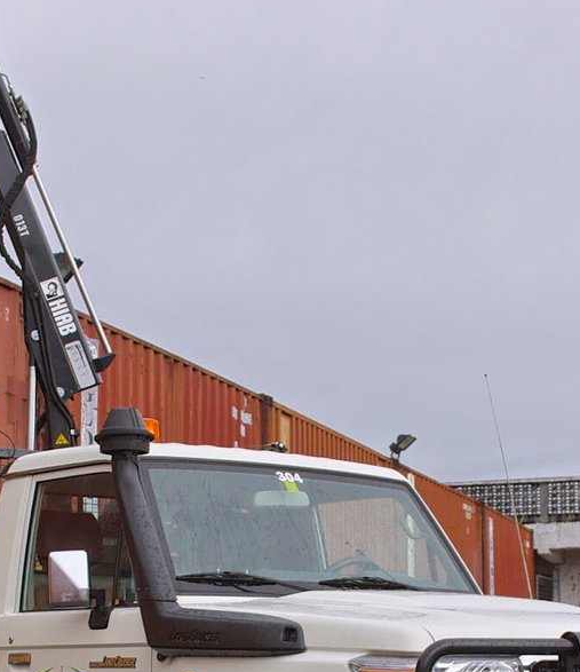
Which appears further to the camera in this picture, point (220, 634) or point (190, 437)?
point (190, 437)

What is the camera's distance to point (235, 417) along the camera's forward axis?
1927 cm

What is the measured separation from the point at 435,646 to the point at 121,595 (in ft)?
5.24

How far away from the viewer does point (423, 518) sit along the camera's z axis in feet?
23.5

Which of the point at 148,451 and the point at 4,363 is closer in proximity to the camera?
the point at 148,451

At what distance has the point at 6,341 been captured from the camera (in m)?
15.7

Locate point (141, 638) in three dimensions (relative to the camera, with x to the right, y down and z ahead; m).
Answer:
(-0.55, 1.11, 6.03)

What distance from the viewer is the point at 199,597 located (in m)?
5.97

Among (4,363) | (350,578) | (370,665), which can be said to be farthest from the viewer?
(4,363)

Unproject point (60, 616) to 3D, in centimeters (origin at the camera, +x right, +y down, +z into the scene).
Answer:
(-90, 110, 641)

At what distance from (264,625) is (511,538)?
88.7ft

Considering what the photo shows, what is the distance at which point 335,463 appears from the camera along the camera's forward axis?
23.3 ft

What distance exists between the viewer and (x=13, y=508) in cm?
685

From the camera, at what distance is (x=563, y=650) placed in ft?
17.2

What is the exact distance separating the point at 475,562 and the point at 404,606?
22.3m

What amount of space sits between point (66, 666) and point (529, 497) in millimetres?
31262

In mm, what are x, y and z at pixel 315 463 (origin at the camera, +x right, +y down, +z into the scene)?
(107, 540, 6976)

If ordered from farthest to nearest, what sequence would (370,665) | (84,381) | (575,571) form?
(575,571) > (84,381) > (370,665)

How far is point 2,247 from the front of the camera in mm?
10549

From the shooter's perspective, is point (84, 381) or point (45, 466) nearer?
point (45, 466)

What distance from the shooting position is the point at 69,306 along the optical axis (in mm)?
10143

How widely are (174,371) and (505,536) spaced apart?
1508 centimetres

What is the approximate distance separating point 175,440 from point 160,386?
694mm
